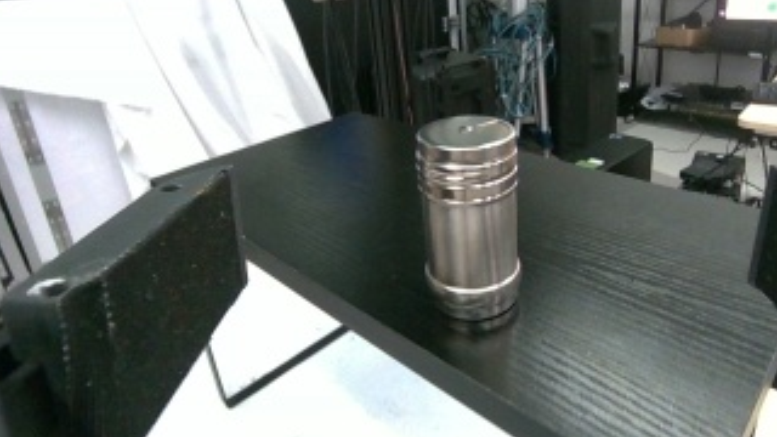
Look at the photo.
* **the canister depth value:** 20.7 cm
* **the canister physical width:** 3.8 cm
* **the canister longest dimension:** 9.1 cm
